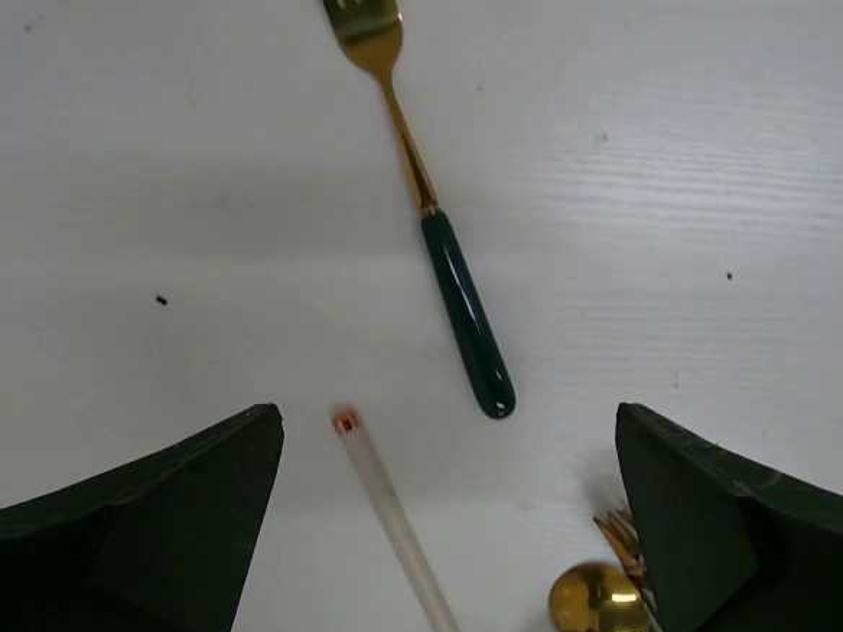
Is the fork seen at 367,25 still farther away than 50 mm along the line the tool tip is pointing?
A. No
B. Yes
B
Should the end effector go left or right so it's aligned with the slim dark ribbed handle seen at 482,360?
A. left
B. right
B
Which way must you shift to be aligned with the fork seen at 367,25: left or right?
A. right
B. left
B
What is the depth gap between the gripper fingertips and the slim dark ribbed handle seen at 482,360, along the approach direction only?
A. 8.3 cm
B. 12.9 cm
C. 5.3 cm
C
